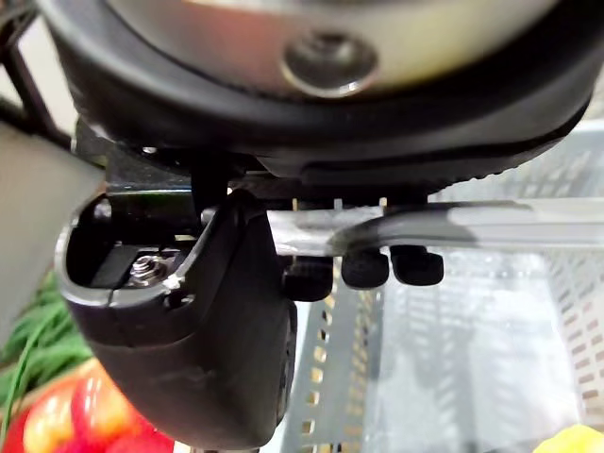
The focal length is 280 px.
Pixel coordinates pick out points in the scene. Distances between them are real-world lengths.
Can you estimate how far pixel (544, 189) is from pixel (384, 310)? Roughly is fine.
Pixel (384, 310) and pixel (544, 189) are 22 centimetres apart.
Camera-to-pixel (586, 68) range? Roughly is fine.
From the viewpoint of this photo, pixel (586, 68) is 5 centimetres away.
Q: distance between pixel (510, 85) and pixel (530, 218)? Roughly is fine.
From pixel (510, 85) to pixel (530, 218) it is 5 centimetres.
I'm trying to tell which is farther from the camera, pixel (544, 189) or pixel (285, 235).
Between pixel (544, 189) and pixel (285, 235), the one lying at greater depth is pixel (544, 189).
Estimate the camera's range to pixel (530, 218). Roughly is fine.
Pixel (530, 218) has a depth from the camera of 8 centimetres.
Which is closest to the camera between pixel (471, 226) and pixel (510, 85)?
In the depth comparison of pixel (471, 226) and pixel (510, 85), the closer one is pixel (510, 85).
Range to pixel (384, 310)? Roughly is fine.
The camera depth at pixel (384, 310) is 35 centimetres.
